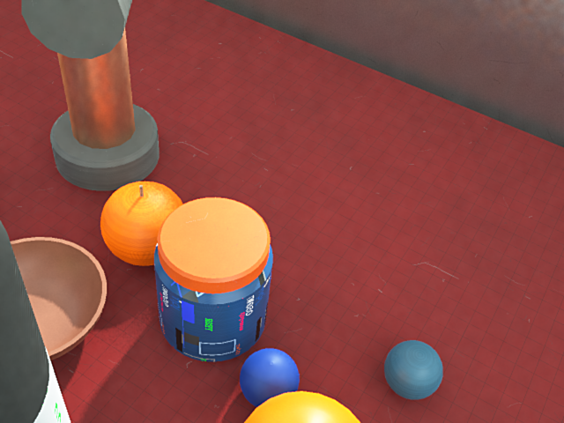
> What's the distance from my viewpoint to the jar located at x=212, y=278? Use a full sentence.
In this image, the depth of the jar located at x=212, y=278 is roughly 40.2 centimetres.
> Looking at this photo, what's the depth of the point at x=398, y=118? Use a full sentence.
The z-distance from the camera to the point at x=398, y=118 is 67.8 centimetres.
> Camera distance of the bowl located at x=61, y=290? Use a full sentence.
The z-distance from the camera to the bowl located at x=61, y=290 is 49.6 centimetres.
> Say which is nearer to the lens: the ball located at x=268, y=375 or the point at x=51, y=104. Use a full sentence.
Between the point at x=51, y=104 and the ball located at x=268, y=375, the nearer to the camera turns out to be the ball located at x=268, y=375.
